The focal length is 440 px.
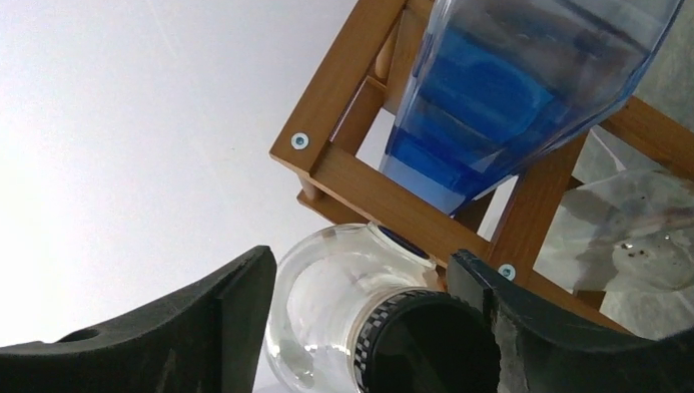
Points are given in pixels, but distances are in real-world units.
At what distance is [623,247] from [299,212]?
296 millimetres

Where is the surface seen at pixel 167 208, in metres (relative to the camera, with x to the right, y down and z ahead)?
(-0.159, 0.010, 0.399)

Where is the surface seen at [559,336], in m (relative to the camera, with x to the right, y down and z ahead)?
(0.036, 0.024, 0.070)

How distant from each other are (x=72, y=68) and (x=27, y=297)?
0.913 ft

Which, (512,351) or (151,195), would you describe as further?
(151,195)

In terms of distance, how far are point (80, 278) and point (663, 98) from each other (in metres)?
0.518

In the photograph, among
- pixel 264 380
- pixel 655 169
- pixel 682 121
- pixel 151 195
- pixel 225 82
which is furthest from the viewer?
pixel 264 380

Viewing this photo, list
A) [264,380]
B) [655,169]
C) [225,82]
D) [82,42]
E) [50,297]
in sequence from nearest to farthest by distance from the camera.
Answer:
[655,169]
[82,42]
[225,82]
[50,297]
[264,380]

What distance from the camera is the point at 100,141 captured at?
333 millimetres

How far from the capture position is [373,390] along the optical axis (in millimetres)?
80

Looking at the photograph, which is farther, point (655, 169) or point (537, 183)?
point (655, 169)

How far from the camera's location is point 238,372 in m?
0.113

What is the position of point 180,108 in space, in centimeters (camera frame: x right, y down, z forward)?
(-12.0, -6.3, 32.5)

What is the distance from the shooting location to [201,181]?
0.383 metres

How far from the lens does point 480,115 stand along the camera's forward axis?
0.154 m

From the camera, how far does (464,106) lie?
0.511ft

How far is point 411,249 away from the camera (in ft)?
0.637

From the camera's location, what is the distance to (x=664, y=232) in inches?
7.57

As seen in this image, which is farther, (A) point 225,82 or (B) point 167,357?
(A) point 225,82

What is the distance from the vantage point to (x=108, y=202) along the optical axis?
38.0cm

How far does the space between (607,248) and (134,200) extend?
35.9cm

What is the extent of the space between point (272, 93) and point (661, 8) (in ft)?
0.892

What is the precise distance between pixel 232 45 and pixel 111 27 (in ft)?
0.230
